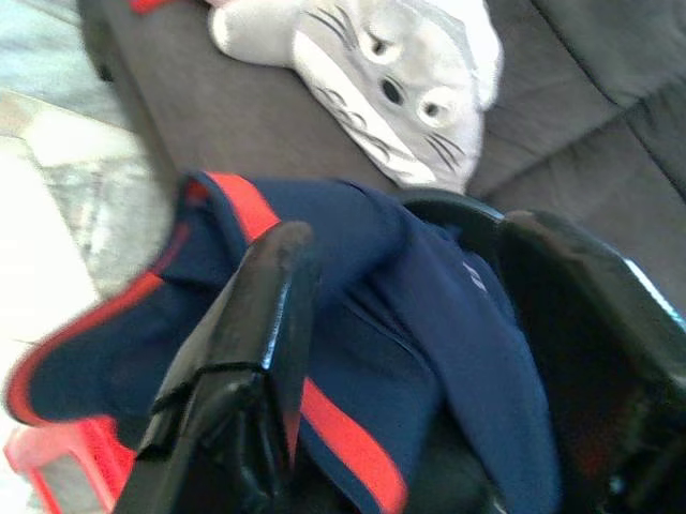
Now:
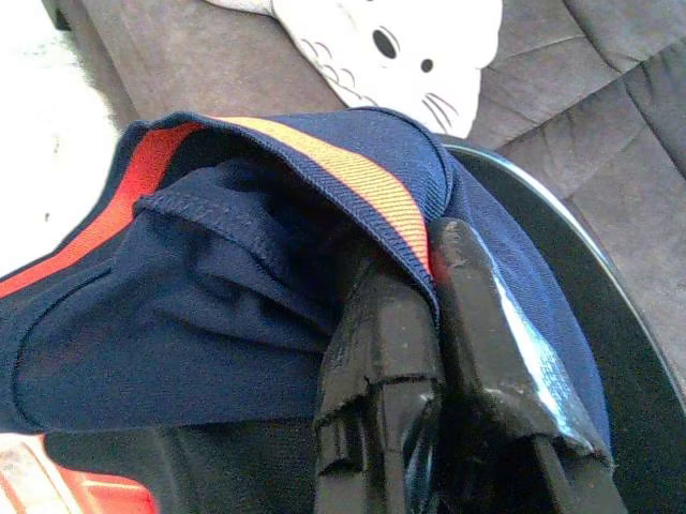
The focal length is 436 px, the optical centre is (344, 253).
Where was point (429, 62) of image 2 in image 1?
[433, 106]
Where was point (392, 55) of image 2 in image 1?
[399, 101]
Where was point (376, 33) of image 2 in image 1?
[384, 82]
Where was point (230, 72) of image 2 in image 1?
[253, 119]
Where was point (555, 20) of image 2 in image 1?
[557, 62]
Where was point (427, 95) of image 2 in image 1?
[432, 136]
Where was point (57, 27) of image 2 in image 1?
[99, 78]
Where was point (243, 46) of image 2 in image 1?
[265, 96]
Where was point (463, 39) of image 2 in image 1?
[464, 85]
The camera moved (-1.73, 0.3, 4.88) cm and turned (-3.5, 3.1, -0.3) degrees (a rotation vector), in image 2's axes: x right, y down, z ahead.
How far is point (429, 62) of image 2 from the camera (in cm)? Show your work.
Same point in image 1: (433, 106)
Lens distortion: small
Without the rotation = (433, 106) rotated by (3.5, -3.1, 0.3) degrees = (411, 78)
Shift in x = 411 − 429 = -18 px
Pixels from centre = 411 − 344 = 67 px
Depth = (focal length × move right − pixels from centre × move ahead) / shift = (436 × (-1.73) − 67 × 4.88) / (-18) = (-754.28 − 326.96) / (-18) = -1081.24 / (-18) = 60.1 cm
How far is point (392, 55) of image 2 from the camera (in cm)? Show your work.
Same point in image 1: (399, 101)
Lens distortion: small
Without the rotation = (399, 101) rotated by (3.5, -3.1, 0.3) degrees = (377, 72)
Shift in y = 72 − 55 = 17 px
Pixels from centre = 72 − 253 = -181 px
Depth = (focal length × move down − pixels from centre × move ahead) / shift = (436 × 0.3 − (-181) × 4.88) / 17 = (130.8 − (-883.28)) / 17 = 1014.08 / 17 = 59.7 cm
